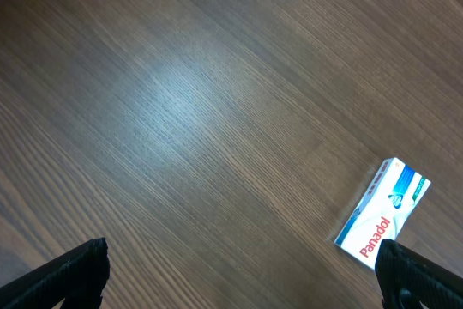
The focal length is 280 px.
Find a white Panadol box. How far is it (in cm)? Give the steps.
Position in the image: (399, 185)
Opposite edges: (353, 255), (409, 168)
Size in the image = sqrt((409 - 353)^2 + (255 - 168)^2) = 103 px
Real size ≈ 11.8 cm
Depth = focal length * real size / size in the image = 280 * 11.8 / 103 = 32.1 cm
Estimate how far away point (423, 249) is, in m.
0.330
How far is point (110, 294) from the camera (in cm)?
29.6
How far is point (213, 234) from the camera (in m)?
0.313
